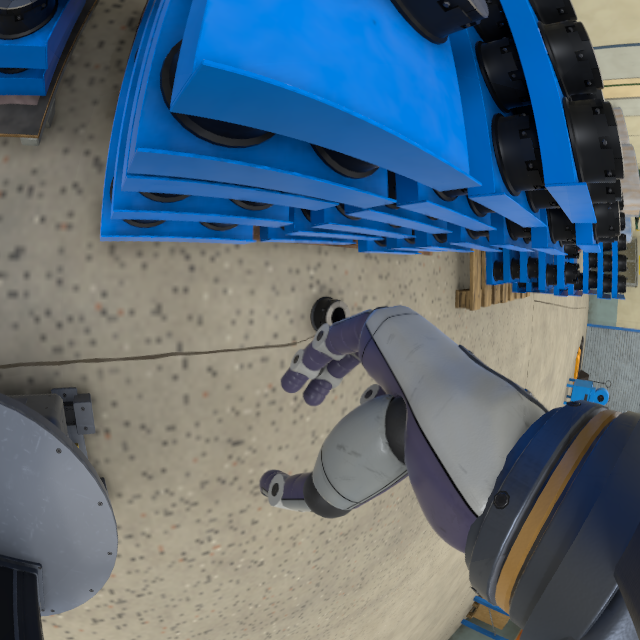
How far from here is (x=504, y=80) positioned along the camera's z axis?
0.29 metres

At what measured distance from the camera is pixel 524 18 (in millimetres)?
217

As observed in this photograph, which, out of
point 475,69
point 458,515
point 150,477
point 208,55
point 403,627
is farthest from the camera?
point 403,627

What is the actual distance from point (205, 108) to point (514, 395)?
0.580 feet

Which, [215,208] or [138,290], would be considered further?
[138,290]

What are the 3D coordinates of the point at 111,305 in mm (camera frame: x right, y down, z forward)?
(-436, -30, 594)

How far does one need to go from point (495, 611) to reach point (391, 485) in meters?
7.19

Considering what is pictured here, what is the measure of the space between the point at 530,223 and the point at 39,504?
2.941ft

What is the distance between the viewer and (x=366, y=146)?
195 mm

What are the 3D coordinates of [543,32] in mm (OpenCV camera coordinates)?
(261, -335, 213)

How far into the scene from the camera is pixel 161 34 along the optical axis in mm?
161

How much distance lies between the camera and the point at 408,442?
0.273 ft

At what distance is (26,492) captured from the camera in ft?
0.97

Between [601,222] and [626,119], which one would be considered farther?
[626,119]

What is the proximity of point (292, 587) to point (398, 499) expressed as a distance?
0.66 metres

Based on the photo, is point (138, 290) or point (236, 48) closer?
point (236, 48)

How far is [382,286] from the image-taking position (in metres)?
1.14

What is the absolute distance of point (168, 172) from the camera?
213mm

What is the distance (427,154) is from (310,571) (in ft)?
4.69

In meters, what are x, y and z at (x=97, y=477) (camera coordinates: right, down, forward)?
(-0.342, 0.242, 0.386)

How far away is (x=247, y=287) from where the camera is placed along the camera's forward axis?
80.5cm

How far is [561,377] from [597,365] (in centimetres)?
710.1

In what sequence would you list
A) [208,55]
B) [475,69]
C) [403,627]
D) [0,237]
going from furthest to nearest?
[403,627] → [0,237] → [475,69] → [208,55]
